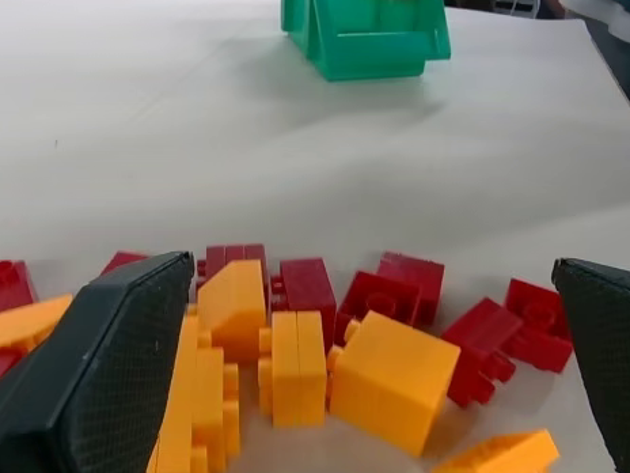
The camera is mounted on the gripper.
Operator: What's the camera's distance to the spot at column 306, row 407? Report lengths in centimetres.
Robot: approximately 19 centimetres
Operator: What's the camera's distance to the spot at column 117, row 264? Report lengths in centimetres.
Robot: approximately 23 centimetres
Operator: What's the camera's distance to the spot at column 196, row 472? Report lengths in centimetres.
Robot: approximately 15 centimetres
